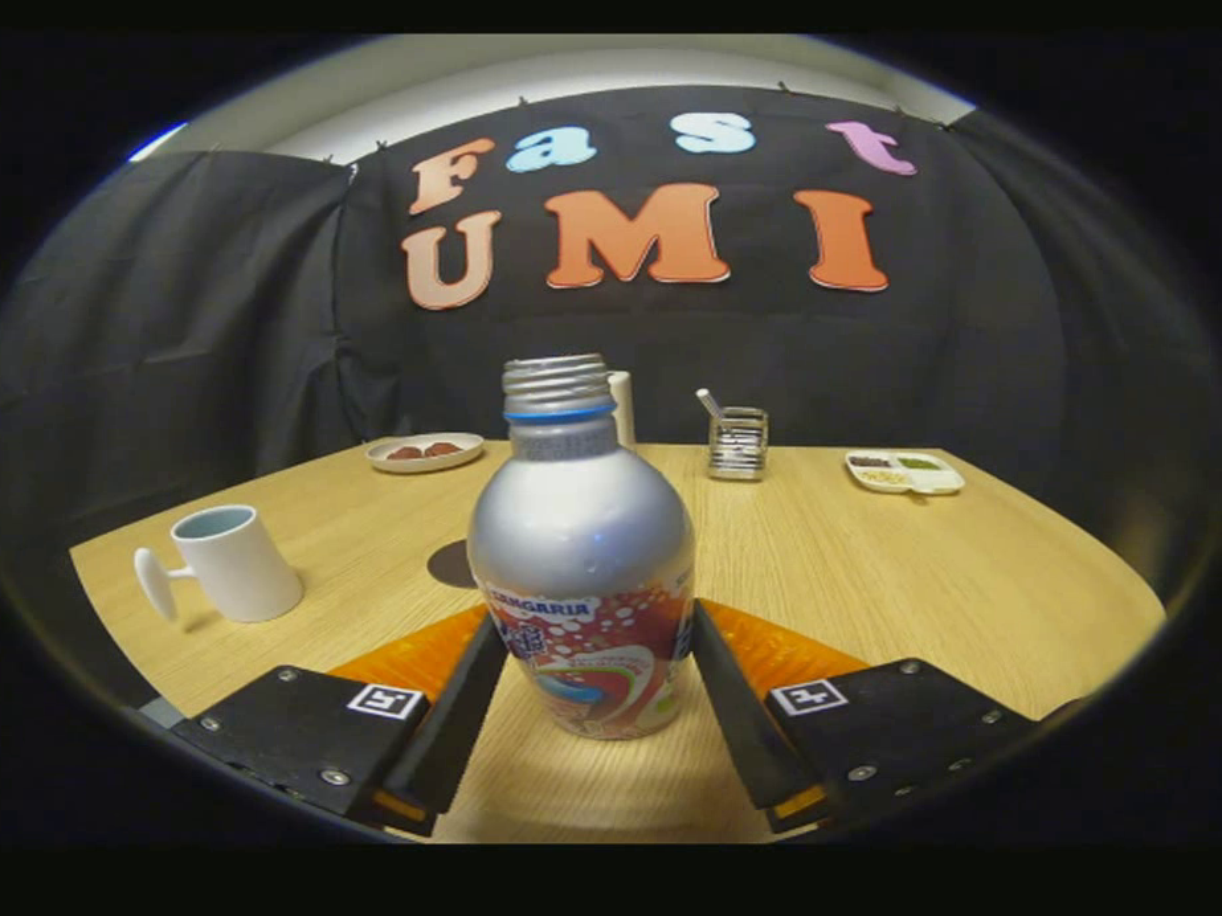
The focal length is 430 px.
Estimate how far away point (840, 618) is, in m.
0.229
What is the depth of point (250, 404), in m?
0.762
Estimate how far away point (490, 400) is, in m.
0.979
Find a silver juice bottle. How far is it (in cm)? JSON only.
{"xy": [581, 546], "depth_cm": 10.0}
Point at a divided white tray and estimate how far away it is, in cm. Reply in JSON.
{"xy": [904, 471], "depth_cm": 46.9}
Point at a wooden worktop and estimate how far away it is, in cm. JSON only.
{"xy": [853, 572], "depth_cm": 28.2}
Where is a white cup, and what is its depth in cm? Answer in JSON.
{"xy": [235, 560], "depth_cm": 20.6}
